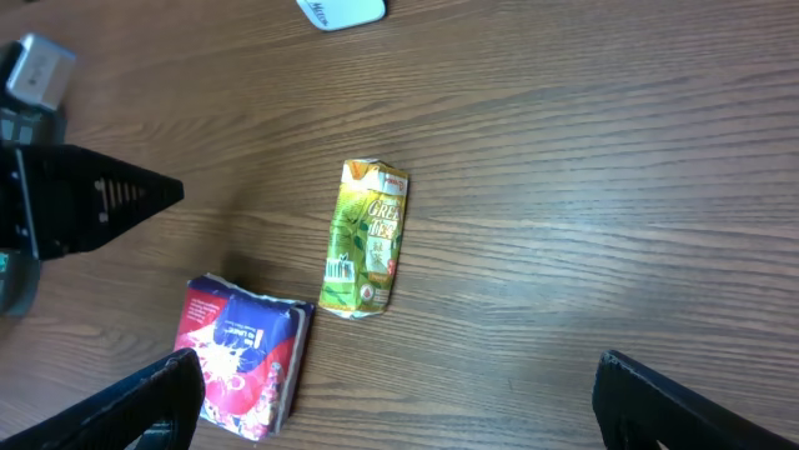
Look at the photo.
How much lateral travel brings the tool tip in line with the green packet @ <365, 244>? Left: 2.8 cm
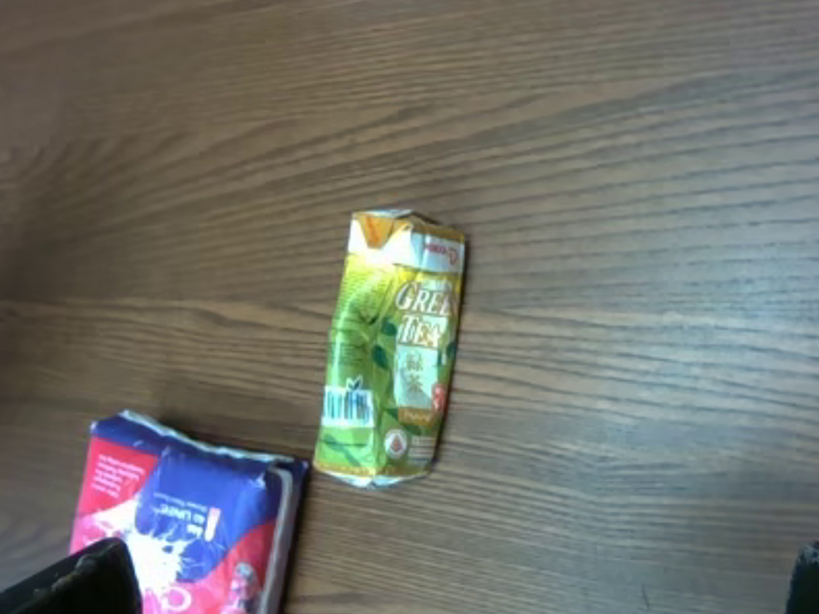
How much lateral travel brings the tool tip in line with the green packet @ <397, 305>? Left: 3.2 cm
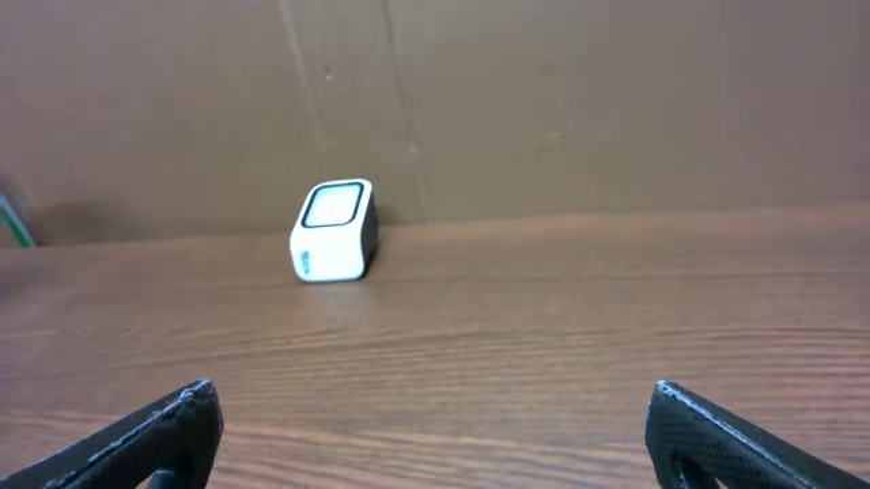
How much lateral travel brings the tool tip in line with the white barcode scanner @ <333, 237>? Left: 11.7 cm
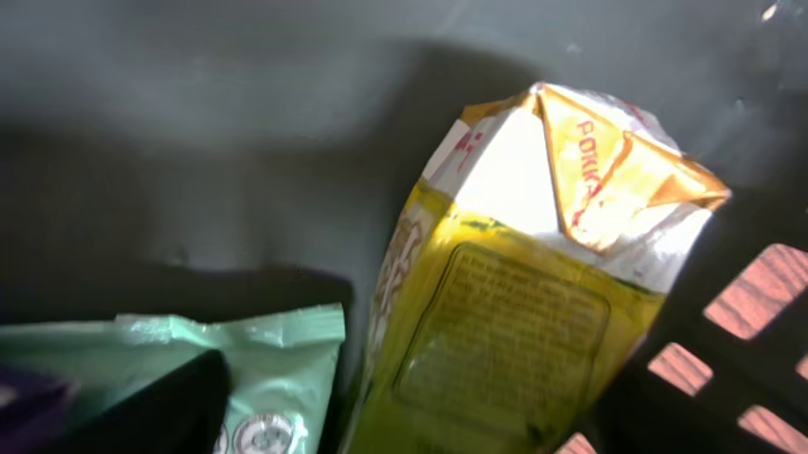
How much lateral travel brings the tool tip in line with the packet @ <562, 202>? Right: 2.4 cm
